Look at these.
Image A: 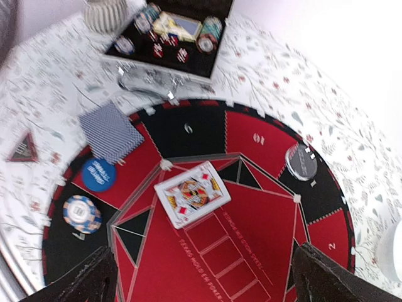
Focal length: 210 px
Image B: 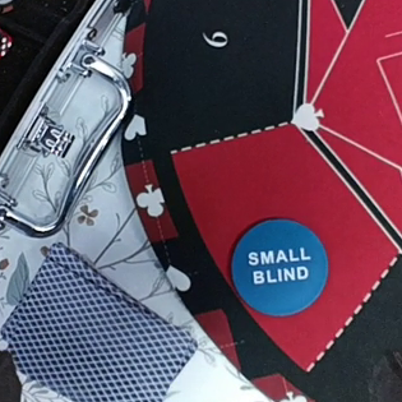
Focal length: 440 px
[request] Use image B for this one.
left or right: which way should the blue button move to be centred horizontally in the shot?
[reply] Left
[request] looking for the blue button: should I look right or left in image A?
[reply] Left
